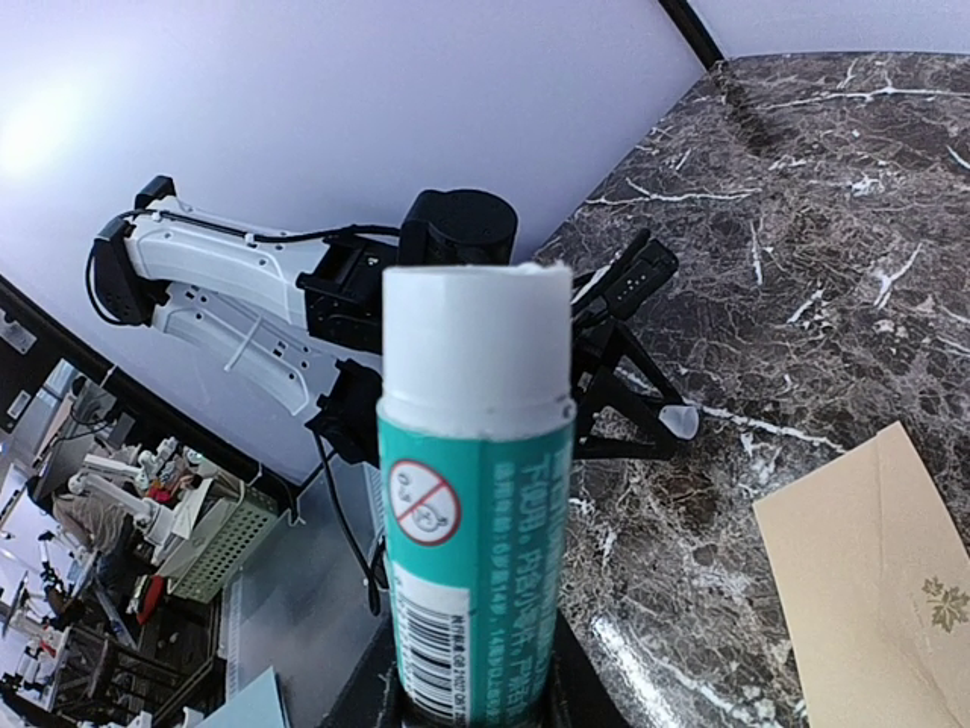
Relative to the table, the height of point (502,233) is one hundred ninety-six millimetres.
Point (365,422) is one hundred four millimetres above the table.
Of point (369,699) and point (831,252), point (831,252) is lower.
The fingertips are two hundred thirty-seven millimetres off the table.
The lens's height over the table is three hundred eleven millimetres.
